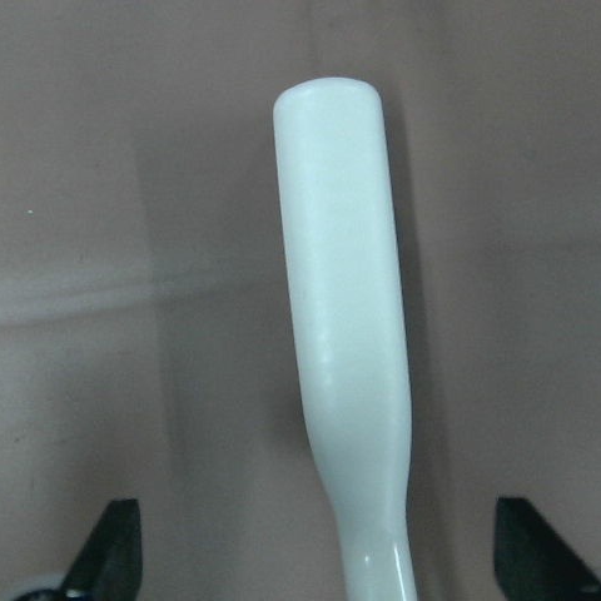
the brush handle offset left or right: Right 0.009 metres.
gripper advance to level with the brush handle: 0.044 metres.
